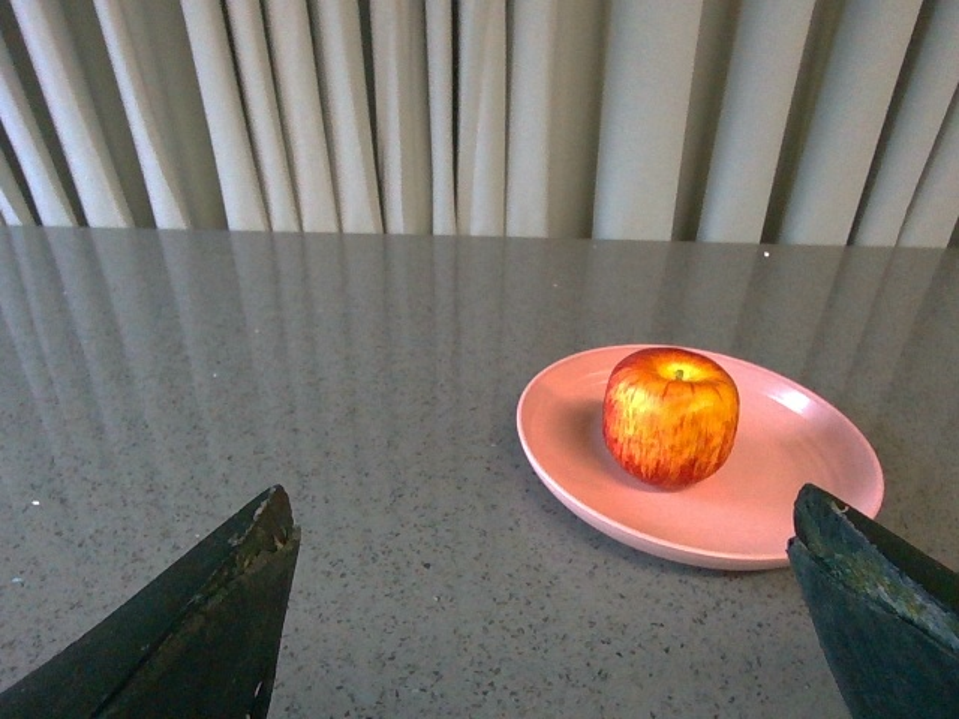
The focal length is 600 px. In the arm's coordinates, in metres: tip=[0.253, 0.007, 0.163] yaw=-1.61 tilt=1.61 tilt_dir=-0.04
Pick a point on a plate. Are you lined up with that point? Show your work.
Plate: pixel (779, 502)
Where the gripper would land if lowered vertically: below the picture
Offset right in the picture: about 0.158 m
Offset up in the picture: about 0.170 m
Picture right, in the arm's axes = (cos(yaw), sin(yaw)) = (cos(-1.61), sin(-1.61)) = (-0.039, -0.999)
Picture up, in the arm's axes = (-sin(yaw), cos(yaw)) = (0.999, -0.039)
Move = offset right * picture right + offset up * picture up = 0.158 * (-0.039, -0.999) + 0.170 * (0.999, -0.039) = (0.164, -0.164) m
Target = tip + move = (0.253, 0.007) + (0.164, -0.164) = (0.417, -0.157) m
Distance to move = sqrt(0.164^2 + (-0.164)^2) = 0.232 m
Lined up (within 0.02 m)? 0.232 >= 0.02, so no
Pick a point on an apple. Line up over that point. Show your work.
Apple: pixel (670, 415)
Where the gripper would land if lowered vertically: below the picture
Offset right in the picture: about 0.088 m
Offset up in the picture: about 0.168 m
Picture right, in the arm's axes = (cos(yaw), sin(yaw)) = (cos(-1.61), sin(-1.61)) = (-0.039, -0.999)
Picture up, in the arm's axes = (-sin(yaw), cos(yaw)) = (0.999, -0.039)
Move = offset right * picture right + offset up * picture up = 0.088 * (-0.039, -0.999) + 0.168 * (0.999, -0.039) = (0.164, -0.094) m
Target = tip + move = (0.253, 0.007) + (0.164, -0.094) = (0.417, -0.087) m
Distance to move = sqrt(0.164^2 + (-0.094)^2) = 0.189 m
Lined up before the move (within 0.02 m)? 0.189 >= 0.02, so no
